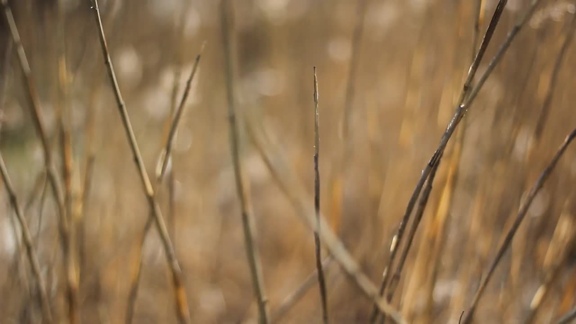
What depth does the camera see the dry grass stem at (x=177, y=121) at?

68.4 centimeters.

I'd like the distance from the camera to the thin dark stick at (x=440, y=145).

Estimated at 56.6 centimeters.

